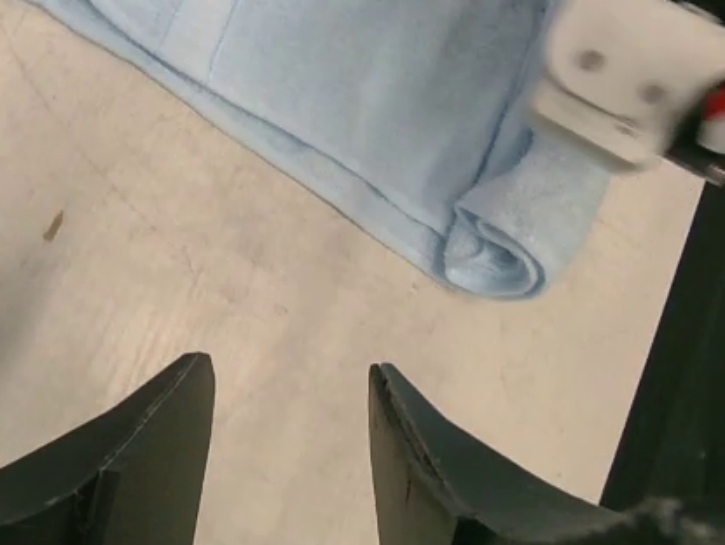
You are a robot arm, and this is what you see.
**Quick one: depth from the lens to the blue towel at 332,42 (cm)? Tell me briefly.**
Roughly 32 centimetres from the viewpoint.

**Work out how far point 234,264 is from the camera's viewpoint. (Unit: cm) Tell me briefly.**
Roughly 29 centimetres from the viewpoint.

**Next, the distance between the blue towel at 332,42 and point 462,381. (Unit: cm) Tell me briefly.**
~18 centimetres

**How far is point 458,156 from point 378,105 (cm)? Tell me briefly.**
Somewhere around 5 centimetres.

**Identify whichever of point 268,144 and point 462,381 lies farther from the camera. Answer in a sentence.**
That's point 462,381.

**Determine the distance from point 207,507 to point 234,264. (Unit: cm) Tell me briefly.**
Around 10 centimetres, point to point.

